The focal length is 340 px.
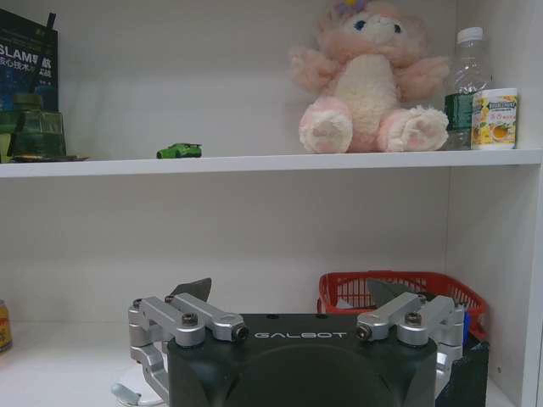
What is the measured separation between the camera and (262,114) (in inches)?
25.19

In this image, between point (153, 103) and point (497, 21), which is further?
point (153, 103)

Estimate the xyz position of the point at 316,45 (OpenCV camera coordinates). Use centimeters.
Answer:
(8.1, -30.2, 61.5)

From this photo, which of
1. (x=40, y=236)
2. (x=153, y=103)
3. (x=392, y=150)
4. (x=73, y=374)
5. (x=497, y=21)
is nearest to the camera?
(x=392, y=150)

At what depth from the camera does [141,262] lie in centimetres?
69.8

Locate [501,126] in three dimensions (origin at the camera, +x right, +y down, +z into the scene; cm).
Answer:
(29.9, -10.7, 43.3)

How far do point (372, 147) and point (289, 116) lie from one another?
0.656ft

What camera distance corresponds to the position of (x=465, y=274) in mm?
581

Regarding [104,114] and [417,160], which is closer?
[417,160]

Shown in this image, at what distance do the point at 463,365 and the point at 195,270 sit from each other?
0.49 m

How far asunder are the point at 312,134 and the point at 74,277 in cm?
60.6

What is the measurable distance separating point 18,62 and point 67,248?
0.36 meters

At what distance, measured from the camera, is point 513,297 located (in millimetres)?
450

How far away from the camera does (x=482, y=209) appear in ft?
1.72

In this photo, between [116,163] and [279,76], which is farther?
[279,76]

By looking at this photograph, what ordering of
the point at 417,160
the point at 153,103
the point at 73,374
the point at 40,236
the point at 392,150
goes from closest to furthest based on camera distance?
the point at 417,160
the point at 392,150
the point at 73,374
the point at 153,103
the point at 40,236

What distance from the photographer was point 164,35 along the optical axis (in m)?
0.63

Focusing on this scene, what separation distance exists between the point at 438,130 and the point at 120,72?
0.58 metres

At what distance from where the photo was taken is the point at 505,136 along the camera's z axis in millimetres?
434

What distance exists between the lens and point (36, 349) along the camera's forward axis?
2.046 ft

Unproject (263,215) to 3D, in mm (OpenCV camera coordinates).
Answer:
(-18, 14, 666)

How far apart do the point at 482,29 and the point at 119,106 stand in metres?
0.63

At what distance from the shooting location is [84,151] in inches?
26.59
